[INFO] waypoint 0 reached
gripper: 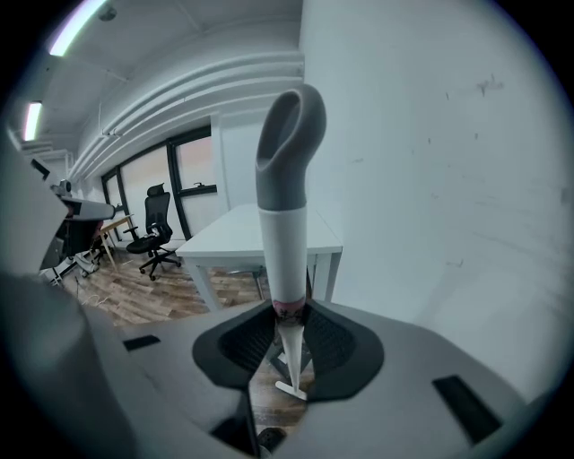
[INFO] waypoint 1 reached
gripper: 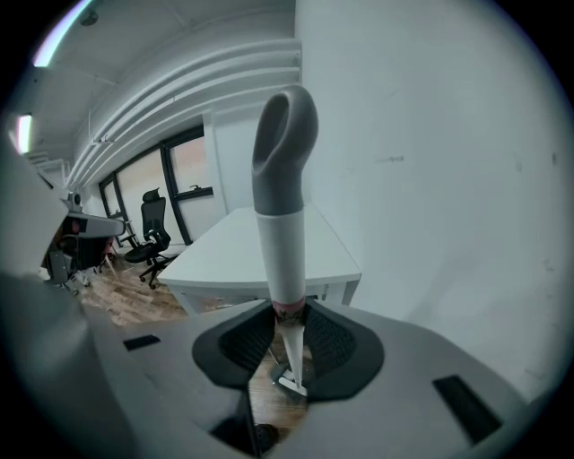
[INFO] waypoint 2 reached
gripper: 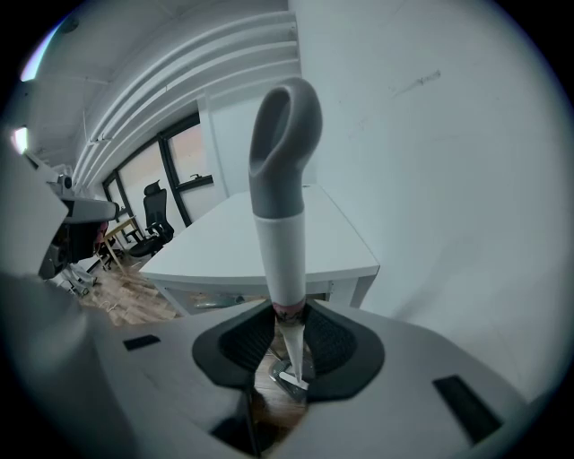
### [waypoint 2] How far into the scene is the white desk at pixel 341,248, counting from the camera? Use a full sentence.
The camera is separated from the white desk at pixel 341,248 by 0.26 metres.

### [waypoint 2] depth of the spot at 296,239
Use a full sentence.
The distance from the camera to the spot at 296,239 is 0.07 metres.

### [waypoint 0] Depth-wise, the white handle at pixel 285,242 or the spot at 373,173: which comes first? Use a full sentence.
Between the white handle at pixel 285,242 and the spot at 373,173, the one more in the foreground is the white handle at pixel 285,242.

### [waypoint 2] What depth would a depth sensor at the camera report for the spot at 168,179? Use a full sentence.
Measured from the camera, the spot at 168,179 is 1.56 metres away.

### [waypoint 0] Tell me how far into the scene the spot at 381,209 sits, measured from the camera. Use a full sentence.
Measured from the camera, the spot at 381,209 is 0.22 metres away.

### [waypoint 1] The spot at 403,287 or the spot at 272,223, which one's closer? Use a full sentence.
Of the spot at 272,223 and the spot at 403,287, the shallower in depth is the spot at 272,223.

